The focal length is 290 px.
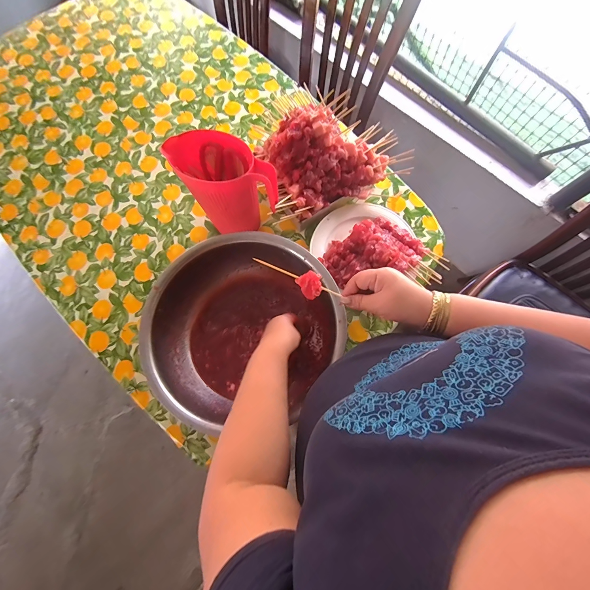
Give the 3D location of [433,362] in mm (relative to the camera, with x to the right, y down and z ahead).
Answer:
(118, 58, 249)

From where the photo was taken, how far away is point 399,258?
604mm

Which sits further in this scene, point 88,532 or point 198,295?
point 88,532

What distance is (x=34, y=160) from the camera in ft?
2.538

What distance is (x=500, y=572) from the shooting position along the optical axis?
0.426 ft

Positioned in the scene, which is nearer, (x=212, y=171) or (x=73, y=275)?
(x=212, y=171)

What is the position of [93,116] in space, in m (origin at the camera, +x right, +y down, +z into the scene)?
(-0.563, -0.498, 0.811)

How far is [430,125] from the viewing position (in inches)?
40.34

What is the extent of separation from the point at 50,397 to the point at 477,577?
5.353 ft

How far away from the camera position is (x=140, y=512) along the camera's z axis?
120.1 cm

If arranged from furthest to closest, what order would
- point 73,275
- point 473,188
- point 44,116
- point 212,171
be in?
point 473,188 → point 44,116 → point 73,275 → point 212,171

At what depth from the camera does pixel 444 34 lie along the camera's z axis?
3.030 ft

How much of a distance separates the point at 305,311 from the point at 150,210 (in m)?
0.472

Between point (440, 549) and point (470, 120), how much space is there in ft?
4.020

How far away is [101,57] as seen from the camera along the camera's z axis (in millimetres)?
871

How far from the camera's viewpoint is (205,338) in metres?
0.633

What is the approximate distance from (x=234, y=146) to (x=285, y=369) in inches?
16.29

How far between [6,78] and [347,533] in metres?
1.349

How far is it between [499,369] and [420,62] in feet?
3.910

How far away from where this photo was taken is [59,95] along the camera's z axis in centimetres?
83.0

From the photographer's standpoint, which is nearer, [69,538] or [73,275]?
[73,275]

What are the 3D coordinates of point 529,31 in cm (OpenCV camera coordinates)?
(62.0, -69.6, 76.8)

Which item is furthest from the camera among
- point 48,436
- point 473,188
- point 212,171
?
point 48,436
